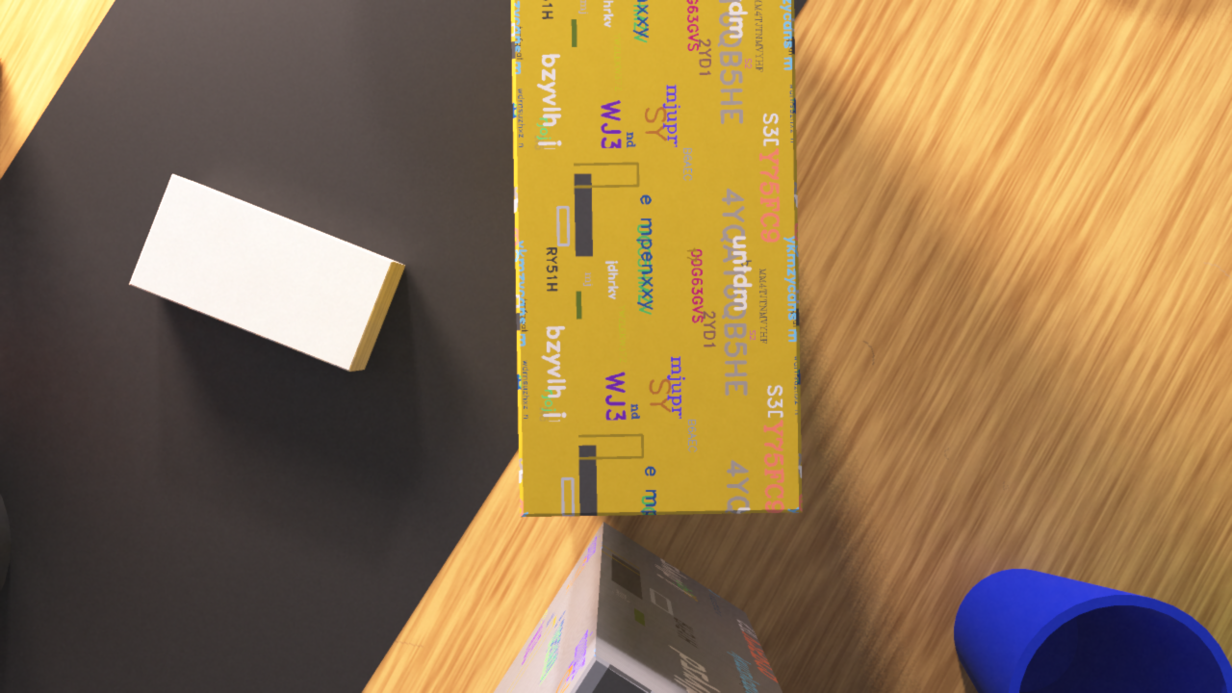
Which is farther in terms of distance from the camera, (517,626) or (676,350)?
(517,626)

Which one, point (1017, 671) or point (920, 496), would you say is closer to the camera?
point (1017, 671)

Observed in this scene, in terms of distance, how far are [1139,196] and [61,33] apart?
393 millimetres

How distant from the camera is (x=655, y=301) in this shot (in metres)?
0.316

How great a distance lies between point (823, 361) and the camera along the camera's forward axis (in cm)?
52.2

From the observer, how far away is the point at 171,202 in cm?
49.1

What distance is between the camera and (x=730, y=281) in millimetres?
316

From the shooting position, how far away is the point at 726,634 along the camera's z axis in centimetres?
44.3

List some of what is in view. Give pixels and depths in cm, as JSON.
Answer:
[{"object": "block", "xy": [267, 274], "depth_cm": 49.1}]

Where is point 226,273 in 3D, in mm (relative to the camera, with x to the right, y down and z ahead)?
(-132, -25, 491)

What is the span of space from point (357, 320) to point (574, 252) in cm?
19.2

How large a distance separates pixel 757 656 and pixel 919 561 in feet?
0.355

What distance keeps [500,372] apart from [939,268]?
0.534 ft

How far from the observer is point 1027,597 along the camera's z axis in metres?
0.456

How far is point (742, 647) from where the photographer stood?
440 mm

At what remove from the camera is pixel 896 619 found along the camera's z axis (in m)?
0.522

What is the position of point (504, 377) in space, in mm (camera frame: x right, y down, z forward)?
(-40, 11, 521)

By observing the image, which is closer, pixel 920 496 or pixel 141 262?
pixel 141 262
